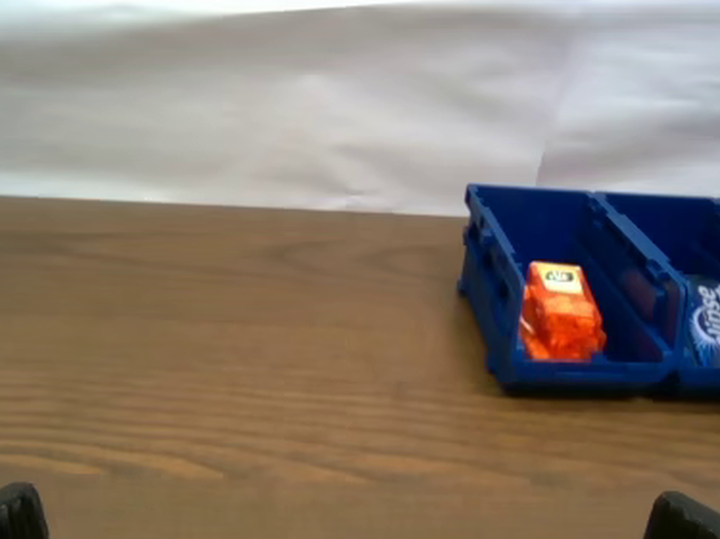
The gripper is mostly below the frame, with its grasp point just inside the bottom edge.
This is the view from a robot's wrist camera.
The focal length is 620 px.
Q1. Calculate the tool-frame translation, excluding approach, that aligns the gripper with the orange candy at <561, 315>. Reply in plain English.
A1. Shift 127mm to the right and 112mm down.

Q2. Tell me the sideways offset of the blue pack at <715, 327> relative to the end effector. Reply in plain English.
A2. It comes to 230mm to the right.

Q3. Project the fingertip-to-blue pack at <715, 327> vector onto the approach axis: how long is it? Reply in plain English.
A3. 296mm along the approach axis.

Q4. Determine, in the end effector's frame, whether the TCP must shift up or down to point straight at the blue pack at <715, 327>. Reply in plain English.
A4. The gripper should go down.

